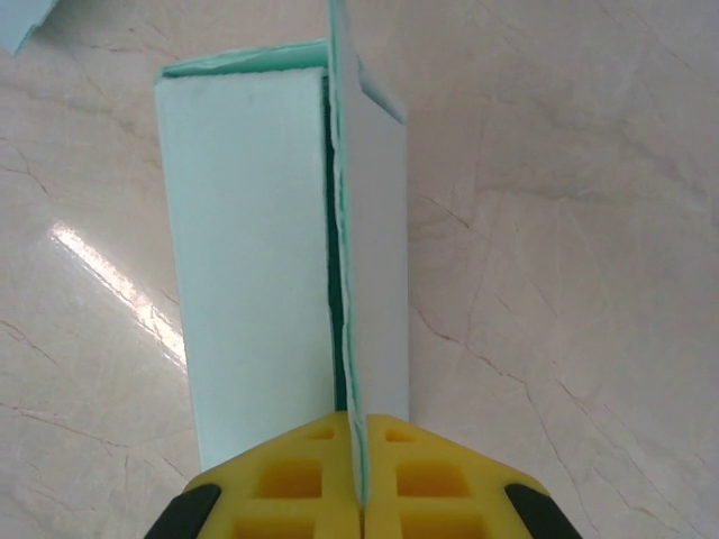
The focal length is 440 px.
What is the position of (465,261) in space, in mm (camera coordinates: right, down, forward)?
(52, -5, 207)

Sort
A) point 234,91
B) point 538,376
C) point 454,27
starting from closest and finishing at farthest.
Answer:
1. point 234,91
2. point 454,27
3. point 538,376

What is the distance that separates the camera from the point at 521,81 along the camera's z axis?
197 mm

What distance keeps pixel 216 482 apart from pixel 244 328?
4.0 cm

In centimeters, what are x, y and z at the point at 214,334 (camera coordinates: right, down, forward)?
(-3.2, 1.5, 10.2)

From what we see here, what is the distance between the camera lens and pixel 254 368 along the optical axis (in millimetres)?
101

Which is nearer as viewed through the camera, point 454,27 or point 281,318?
point 281,318

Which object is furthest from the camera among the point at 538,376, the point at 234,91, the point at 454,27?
the point at 538,376

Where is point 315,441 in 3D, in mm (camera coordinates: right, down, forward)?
(-7, 30, 76)

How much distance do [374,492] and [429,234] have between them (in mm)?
155

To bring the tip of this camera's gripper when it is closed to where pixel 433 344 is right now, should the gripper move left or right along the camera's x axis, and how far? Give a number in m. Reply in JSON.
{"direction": "right", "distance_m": 0.036}

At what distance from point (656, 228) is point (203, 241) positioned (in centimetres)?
20.8

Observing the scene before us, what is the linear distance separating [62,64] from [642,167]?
26.6 cm

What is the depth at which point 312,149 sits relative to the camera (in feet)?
0.270

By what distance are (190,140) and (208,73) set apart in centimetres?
1.4

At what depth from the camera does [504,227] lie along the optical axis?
20.5cm

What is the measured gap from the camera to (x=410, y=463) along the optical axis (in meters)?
0.070

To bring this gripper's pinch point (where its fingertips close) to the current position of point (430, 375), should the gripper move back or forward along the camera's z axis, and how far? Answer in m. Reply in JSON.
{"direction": "forward", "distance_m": 0.121}

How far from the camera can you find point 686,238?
0.207 metres

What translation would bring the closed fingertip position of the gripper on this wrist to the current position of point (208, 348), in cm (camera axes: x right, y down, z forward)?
(-3.6, -1.7, 1.1)

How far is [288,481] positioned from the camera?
0.071 m

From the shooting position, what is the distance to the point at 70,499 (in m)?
0.219

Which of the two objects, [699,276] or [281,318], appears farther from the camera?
[699,276]

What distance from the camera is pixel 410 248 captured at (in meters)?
0.206

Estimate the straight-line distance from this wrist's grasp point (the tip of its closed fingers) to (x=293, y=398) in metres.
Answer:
0.018

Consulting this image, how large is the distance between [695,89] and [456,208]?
0.395 ft

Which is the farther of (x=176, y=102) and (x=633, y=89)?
(x=633, y=89)
